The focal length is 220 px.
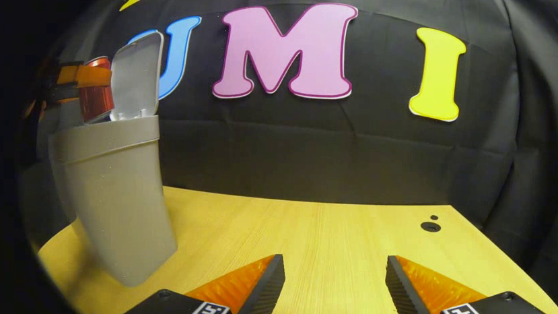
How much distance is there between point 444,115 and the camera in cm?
53.1

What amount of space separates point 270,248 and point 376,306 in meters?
0.260

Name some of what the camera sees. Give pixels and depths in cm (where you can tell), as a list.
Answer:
- desktop (333, 242): 44.9 cm
- garbage bin (114, 195)

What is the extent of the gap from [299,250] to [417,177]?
490 mm

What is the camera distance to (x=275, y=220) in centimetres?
56.7

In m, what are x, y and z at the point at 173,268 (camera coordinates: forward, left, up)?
(0.340, 0.229, -0.237)

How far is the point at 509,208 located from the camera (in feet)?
1.575

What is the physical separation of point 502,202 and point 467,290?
3.193 ft

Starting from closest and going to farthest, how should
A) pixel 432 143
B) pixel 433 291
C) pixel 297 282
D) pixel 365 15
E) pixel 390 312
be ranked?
pixel 433 291
pixel 390 312
pixel 297 282
pixel 365 15
pixel 432 143

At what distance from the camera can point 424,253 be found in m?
0.363

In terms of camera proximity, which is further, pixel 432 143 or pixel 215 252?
pixel 432 143

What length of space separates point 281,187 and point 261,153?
0.140 metres

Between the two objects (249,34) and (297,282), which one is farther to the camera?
(249,34)

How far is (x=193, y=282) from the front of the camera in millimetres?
308

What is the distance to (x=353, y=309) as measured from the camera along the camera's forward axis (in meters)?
0.243

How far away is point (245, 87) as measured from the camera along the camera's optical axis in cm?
60.3

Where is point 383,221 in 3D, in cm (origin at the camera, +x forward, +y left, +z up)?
(54.1, -29.5, -21.1)

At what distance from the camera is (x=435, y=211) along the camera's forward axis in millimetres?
579
